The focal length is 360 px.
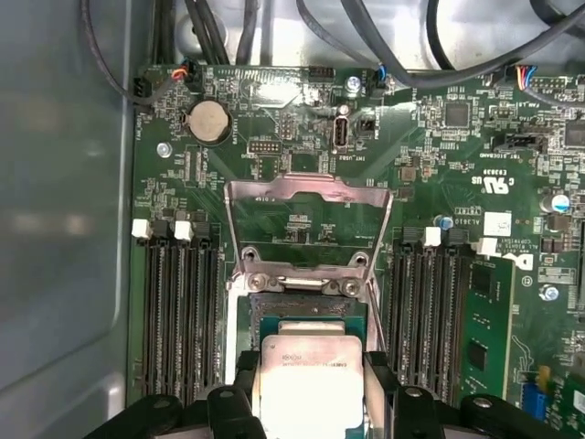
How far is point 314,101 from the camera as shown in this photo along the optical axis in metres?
0.18

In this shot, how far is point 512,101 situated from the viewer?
17.6 cm

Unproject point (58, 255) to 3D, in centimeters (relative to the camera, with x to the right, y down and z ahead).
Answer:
(-8.9, 1.2, 13.8)

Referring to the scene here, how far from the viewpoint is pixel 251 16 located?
0.20m

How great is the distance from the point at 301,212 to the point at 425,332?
8.5cm

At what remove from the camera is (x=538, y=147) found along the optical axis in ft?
0.57

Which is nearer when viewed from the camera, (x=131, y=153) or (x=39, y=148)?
(x=39, y=148)

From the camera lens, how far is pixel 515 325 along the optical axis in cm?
17.8

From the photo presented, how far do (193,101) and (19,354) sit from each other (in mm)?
131

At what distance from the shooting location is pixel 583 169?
6.89 inches

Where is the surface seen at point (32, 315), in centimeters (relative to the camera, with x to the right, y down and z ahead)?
(-9.0, 3.2, 12.6)

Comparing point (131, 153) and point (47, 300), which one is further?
point (131, 153)

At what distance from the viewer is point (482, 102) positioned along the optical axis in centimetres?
17.7

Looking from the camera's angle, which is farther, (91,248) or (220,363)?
(220,363)

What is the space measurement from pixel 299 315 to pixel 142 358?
0.293 feet

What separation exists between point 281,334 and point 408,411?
6.9 centimetres

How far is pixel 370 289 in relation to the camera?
177mm

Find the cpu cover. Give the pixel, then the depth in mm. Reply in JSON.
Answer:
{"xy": [307, 189], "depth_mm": 180}
